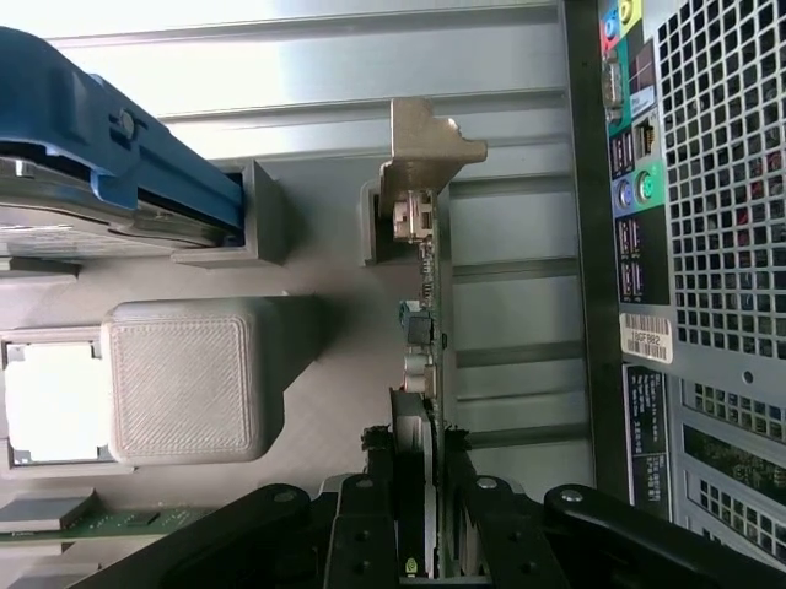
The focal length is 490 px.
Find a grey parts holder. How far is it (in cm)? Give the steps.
Pixel: (203, 368)
Edge pixels: (210, 300), (216, 462)
Size in pixels = √((216 - 210)² + (462 - 300)²) = 162 px
Real size ≈ 2.8 cm
Depth = focal length × real size / size in pixels = 490 × 2.8 / 162 = 8.5 cm
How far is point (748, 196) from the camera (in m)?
0.136
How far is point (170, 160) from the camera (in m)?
0.121
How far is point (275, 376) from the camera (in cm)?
9.1
